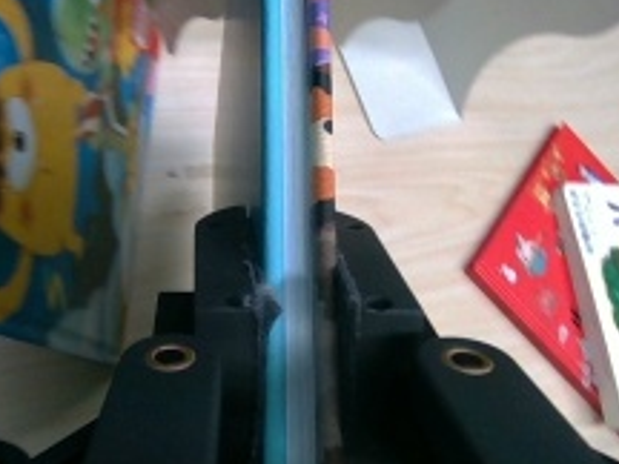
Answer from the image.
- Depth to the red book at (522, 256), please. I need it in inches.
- 18.8 inches.
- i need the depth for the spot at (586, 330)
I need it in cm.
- 48.4 centimetres.
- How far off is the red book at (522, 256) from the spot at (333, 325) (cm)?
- 41.8 centimetres.
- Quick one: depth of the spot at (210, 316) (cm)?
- 7.7 centimetres.
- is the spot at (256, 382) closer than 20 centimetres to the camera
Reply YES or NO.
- YES.
